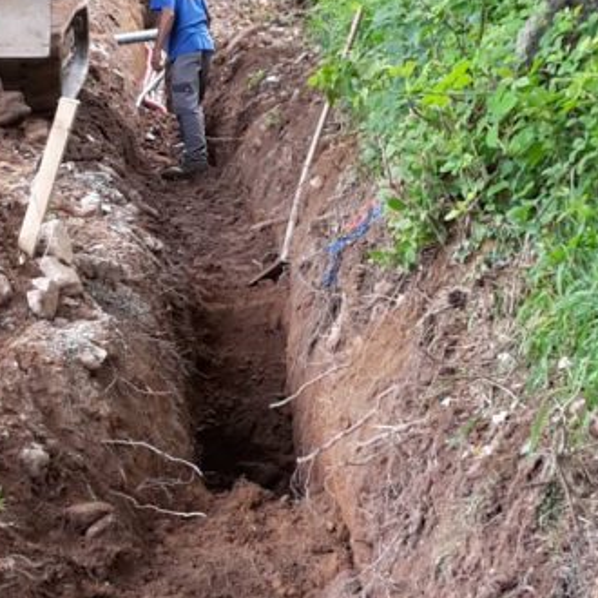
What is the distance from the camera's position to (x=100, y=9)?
1274cm

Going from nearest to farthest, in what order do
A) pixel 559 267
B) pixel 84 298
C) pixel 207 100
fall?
pixel 559 267 < pixel 84 298 < pixel 207 100

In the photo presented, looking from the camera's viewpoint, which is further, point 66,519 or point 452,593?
point 66,519

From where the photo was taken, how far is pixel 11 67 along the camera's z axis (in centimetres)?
744

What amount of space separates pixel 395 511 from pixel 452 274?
36.6 inches

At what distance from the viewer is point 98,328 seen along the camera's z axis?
5147 mm

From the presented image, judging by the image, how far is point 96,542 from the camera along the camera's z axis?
14.0 ft

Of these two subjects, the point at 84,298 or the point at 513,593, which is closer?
the point at 513,593

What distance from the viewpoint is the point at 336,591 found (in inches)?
170

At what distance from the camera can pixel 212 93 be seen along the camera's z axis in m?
10.7

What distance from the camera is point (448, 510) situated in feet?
12.2

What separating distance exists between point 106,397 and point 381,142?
71.3 inches

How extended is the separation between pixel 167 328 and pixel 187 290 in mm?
858

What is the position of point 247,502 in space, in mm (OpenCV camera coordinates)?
(-228, 872, 5046)

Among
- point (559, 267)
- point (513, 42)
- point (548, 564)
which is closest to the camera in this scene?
point (548, 564)

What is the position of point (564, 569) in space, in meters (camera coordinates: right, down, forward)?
(0.65, 0.67, 3.01)

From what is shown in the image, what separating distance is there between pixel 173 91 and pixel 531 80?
600 centimetres

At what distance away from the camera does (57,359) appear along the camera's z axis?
4733mm

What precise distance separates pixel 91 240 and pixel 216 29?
6.02 meters

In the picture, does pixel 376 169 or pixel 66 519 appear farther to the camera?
pixel 376 169

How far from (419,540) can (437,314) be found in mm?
874

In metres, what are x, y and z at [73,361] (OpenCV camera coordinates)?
(-0.95, 0.26, 4.82)

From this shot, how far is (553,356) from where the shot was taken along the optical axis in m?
3.55
